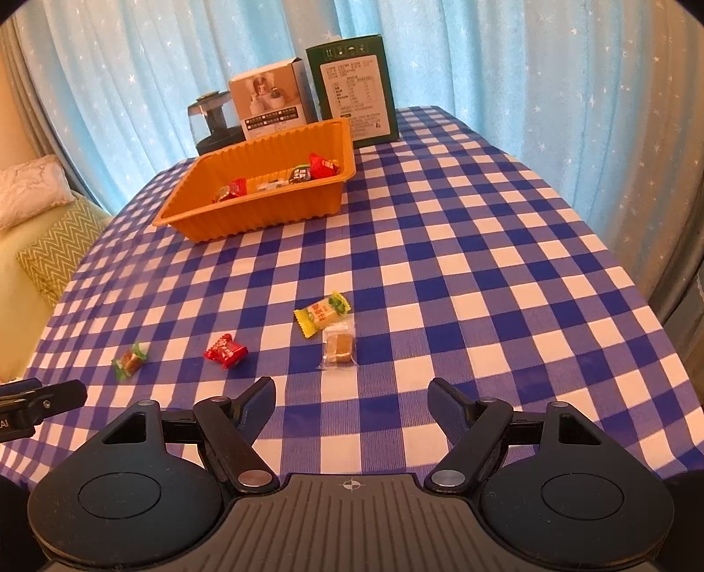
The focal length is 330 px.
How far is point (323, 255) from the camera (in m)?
0.35
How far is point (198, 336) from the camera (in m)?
0.30
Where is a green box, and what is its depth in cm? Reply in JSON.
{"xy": [350, 70], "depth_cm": 44.2}
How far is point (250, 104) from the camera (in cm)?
54.2
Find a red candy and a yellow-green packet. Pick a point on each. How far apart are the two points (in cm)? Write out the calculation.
Red candy: at (225, 350), depth ≈ 26.1 cm
Yellow-green packet: at (313, 318), depth ≈ 27.9 cm
Gap across the image ≈ 7.8 cm
Depth gap = 27.9 − 26.1 = 1.8 cm
Total distance = √(gap across the image² + depth gap²) = √(7.8² + 1.8²) = 8.0 cm
